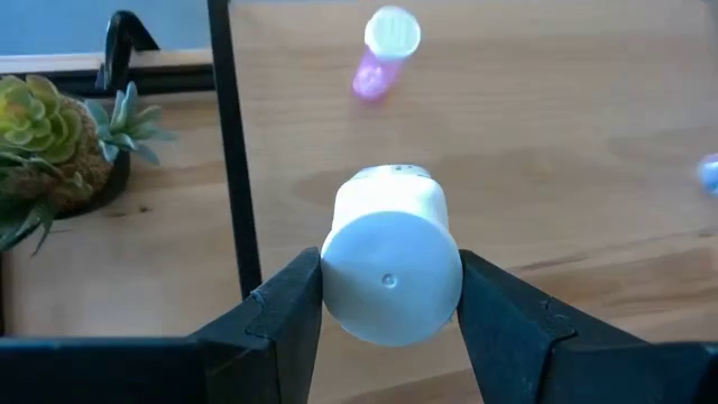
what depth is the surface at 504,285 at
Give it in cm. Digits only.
8
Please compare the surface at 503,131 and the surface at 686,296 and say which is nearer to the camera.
surface at 503,131
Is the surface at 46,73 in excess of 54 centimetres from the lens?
No.
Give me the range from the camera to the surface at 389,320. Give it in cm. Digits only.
10
